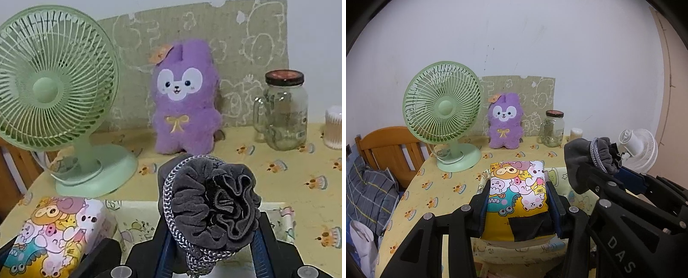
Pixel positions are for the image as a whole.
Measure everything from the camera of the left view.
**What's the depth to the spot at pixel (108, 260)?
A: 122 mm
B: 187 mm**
A: 122 mm

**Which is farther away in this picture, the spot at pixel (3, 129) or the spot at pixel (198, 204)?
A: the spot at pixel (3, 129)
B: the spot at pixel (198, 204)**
A: the spot at pixel (3, 129)

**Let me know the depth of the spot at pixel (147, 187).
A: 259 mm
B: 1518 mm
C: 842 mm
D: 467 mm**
D: 467 mm

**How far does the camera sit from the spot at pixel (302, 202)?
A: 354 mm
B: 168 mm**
A: 354 mm

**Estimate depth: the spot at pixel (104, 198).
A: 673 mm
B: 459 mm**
B: 459 mm

